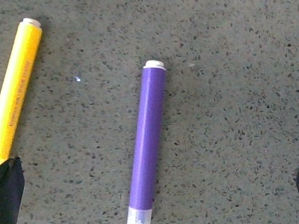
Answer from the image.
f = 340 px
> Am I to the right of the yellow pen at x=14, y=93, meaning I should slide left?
yes
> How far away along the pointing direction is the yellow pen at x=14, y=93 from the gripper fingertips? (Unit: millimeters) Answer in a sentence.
The forward offset of the yellow pen at x=14, y=93 from the gripper's fingertips along the approach axis is 121 millimeters.
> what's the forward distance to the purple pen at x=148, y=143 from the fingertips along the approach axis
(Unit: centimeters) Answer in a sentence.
Measured along the approach axis, the fingertips are short of the purple pen at x=148, y=143 by 10.0 centimeters.
